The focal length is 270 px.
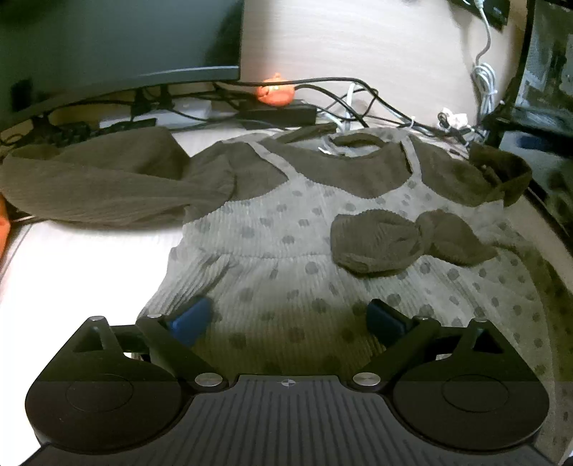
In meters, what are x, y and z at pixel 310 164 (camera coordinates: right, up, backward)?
(0.026, 0.077, -0.280)

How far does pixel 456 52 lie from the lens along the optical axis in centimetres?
33.7

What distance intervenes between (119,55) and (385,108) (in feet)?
1.377

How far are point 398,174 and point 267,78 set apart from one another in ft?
0.864

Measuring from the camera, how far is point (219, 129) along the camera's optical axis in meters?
0.357

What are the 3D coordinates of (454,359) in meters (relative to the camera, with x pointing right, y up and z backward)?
(0.048, -0.035, -0.060)

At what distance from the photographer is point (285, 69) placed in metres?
0.371

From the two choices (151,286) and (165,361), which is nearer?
(165,361)

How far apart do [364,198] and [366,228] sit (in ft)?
0.176

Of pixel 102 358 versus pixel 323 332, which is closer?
pixel 102 358

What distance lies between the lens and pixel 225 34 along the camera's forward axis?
22.8 cm

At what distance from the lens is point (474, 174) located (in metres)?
0.288

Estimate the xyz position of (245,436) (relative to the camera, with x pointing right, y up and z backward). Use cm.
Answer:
(-0.8, -3.9, -4.2)

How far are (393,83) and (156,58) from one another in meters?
0.381

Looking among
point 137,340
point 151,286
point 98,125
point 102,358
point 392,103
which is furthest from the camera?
point 392,103

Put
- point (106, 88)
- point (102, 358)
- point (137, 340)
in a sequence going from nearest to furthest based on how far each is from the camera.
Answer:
point (102, 358)
point (137, 340)
point (106, 88)

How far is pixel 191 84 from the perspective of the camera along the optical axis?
358 millimetres

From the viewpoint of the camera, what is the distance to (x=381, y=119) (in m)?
0.423

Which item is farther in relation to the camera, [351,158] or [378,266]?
[351,158]

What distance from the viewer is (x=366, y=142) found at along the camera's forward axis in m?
0.330

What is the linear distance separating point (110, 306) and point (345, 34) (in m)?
0.465

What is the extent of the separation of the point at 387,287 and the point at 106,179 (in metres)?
0.231

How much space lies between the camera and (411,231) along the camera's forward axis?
0.208 metres
